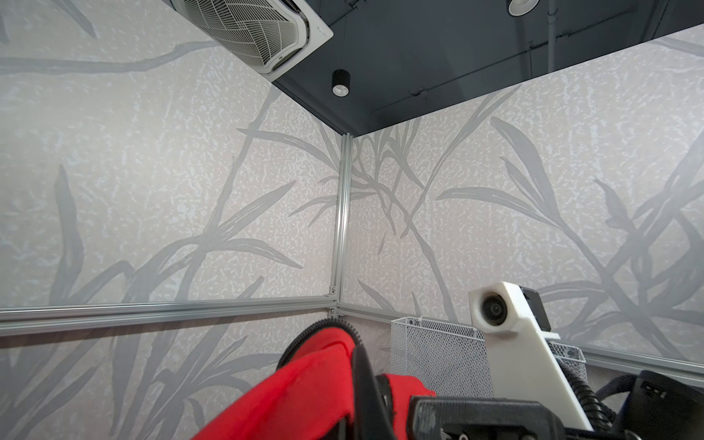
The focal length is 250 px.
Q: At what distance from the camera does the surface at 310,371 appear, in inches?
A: 3.3
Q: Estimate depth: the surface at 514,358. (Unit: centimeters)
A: 16.9
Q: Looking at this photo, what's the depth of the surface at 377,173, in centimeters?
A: 84.5
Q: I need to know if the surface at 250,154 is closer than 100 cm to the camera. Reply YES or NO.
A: YES
